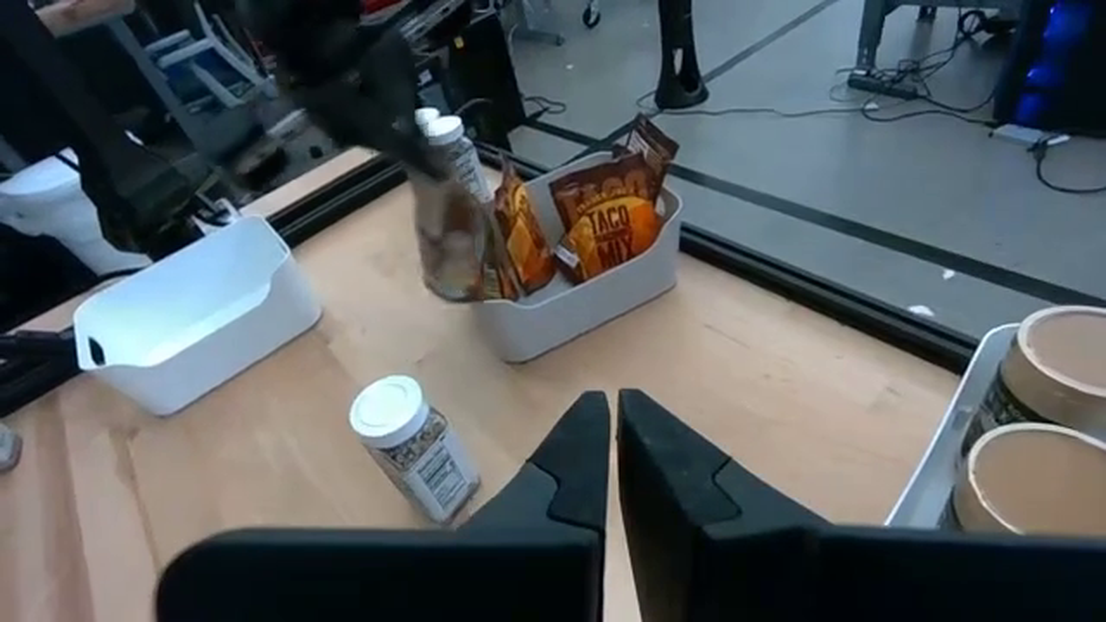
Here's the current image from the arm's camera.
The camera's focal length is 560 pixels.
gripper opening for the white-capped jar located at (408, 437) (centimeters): 4.7
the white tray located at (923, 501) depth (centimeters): 25.7
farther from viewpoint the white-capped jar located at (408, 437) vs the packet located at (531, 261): packet
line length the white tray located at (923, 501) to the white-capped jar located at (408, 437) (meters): 0.264
